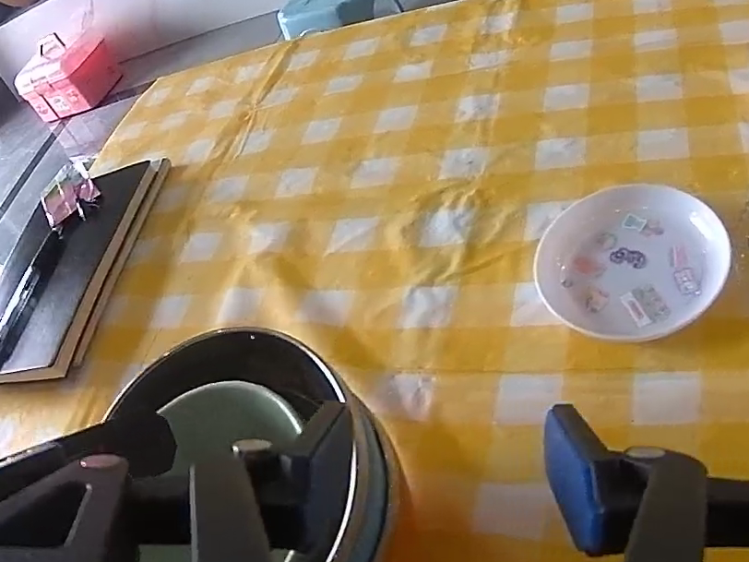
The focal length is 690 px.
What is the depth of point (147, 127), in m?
0.609
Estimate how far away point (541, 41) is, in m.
0.488
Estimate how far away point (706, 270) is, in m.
0.311
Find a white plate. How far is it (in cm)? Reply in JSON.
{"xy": [637, 259], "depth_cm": 33.0}
